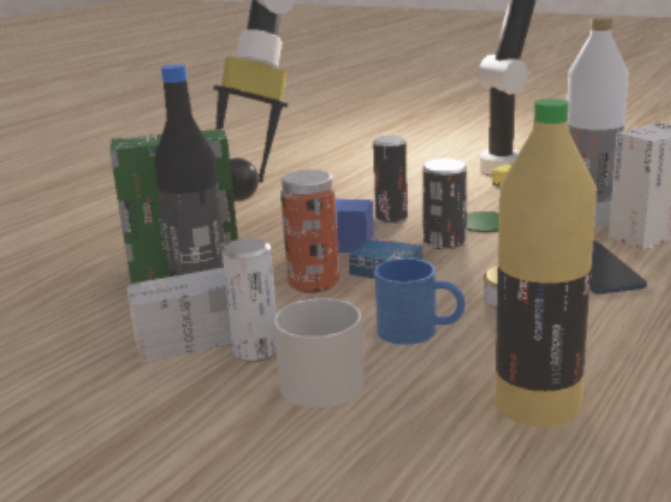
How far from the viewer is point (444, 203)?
1.221m

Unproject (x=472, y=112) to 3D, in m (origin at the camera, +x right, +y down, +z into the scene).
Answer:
(0.330, -0.335, 2.041)

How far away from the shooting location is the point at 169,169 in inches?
41.90

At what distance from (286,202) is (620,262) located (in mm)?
467

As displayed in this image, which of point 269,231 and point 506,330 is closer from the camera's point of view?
point 506,330

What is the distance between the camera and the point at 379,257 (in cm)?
116.1

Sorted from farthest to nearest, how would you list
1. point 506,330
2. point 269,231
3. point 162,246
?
point 269,231 → point 162,246 → point 506,330

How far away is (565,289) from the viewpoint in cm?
76.6

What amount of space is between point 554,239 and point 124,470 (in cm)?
44.8

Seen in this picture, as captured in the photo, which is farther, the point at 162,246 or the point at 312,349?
the point at 162,246

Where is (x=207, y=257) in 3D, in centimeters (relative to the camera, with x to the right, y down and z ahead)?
(-16.5, 0.8, 111.2)

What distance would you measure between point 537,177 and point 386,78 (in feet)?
5.894

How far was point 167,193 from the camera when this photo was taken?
1080 mm

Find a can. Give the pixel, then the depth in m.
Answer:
(444, 203), 1.221 m

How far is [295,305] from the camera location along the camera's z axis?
3.022 feet

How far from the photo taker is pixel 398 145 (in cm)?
131.3

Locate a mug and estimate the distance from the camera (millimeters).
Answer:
(410,301), 969 millimeters

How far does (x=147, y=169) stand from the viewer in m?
1.135

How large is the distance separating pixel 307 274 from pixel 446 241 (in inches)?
9.39
